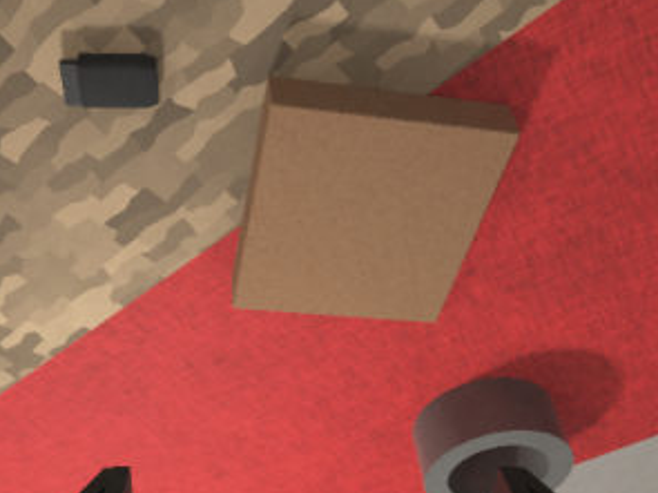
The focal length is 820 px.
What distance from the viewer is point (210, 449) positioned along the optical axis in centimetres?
62.2

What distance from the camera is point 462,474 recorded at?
64.1 centimetres

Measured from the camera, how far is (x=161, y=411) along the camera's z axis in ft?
1.917

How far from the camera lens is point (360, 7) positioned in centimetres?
40.0

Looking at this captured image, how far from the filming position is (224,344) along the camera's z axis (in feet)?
1.788

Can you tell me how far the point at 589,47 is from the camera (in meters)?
0.432

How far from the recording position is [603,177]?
489 millimetres

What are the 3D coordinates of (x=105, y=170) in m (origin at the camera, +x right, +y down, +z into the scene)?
(-0.120, -0.040, 0.441)

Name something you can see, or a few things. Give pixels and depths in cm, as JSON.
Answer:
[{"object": "plug", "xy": [110, 81], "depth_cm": 39.4}, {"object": "box", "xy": [364, 199], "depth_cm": 44.1}]

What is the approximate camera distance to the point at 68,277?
48.7cm
